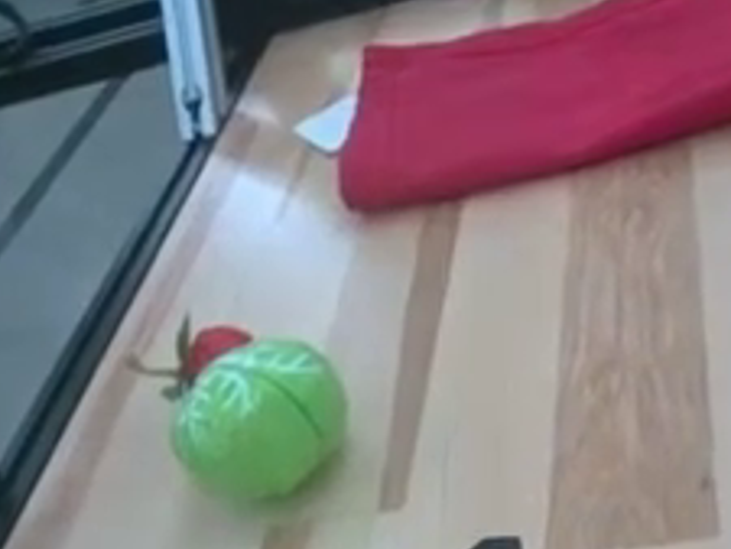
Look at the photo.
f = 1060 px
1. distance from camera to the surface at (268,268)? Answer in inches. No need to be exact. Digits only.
17
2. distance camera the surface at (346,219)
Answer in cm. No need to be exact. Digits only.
45
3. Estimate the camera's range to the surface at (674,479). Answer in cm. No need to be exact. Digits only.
27
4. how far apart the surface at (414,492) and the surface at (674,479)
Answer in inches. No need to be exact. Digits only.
3
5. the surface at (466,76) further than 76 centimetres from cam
No
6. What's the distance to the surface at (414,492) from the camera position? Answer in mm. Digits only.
306
